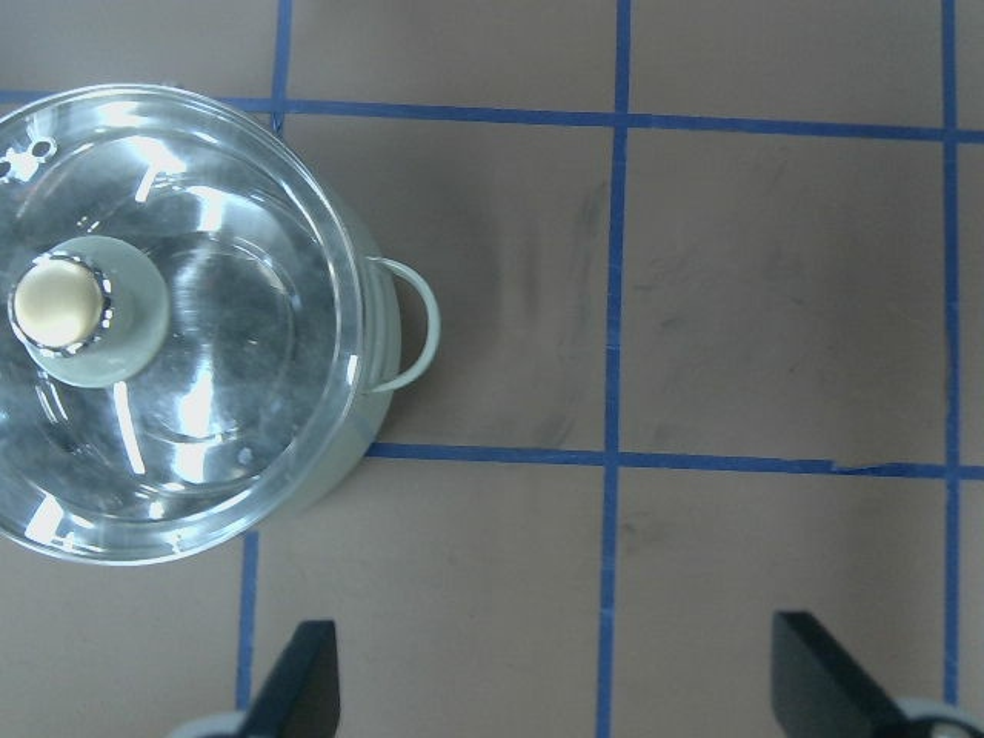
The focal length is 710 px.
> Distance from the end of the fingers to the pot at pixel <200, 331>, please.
~13 in.
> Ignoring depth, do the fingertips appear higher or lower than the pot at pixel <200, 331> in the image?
Lower.
